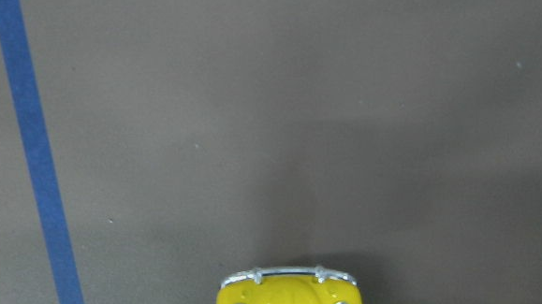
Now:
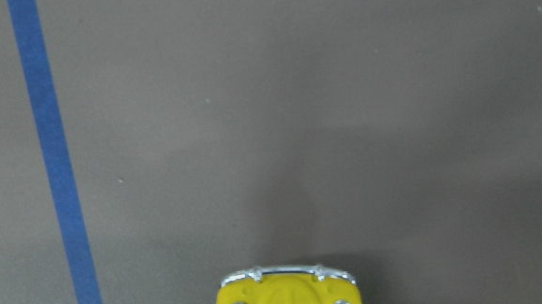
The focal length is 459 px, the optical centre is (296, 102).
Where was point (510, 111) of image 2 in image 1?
[490, 163]
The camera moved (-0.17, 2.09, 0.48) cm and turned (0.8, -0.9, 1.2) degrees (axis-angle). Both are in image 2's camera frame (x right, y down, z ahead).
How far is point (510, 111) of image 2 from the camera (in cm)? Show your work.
Same point in image 1: (490, 163)
Lens distortion: small
Without the rotation = (490, 163) rotated by (-0.8, 0.9, -1.2) degrees = (500, 166)
Disparity in y = 166 - 111 = 55 px
Pixels from centre = 166 - 102 = 64 px
Depth = (focal length * move down - pixels from centre * move ahead) / disparity = (459 * 2.09 - 64 * 0.48) / 55 = (959.31 - 30.72) / 55 = 928.59 / 55 = 16.9 cm
